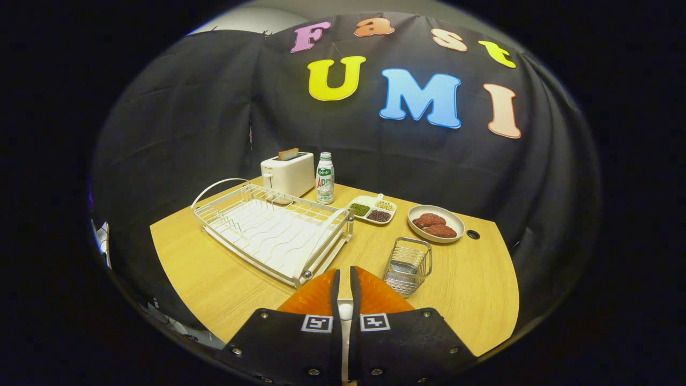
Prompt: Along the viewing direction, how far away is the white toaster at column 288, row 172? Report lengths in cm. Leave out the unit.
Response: 54.2

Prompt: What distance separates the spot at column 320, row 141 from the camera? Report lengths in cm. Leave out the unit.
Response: 80.9

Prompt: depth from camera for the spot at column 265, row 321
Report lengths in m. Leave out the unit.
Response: 0.057

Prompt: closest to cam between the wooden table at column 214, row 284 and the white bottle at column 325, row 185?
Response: wooden table

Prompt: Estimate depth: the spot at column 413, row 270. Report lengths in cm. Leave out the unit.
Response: 31.6

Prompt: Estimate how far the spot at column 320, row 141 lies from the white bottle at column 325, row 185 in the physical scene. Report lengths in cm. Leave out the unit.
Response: 36.0

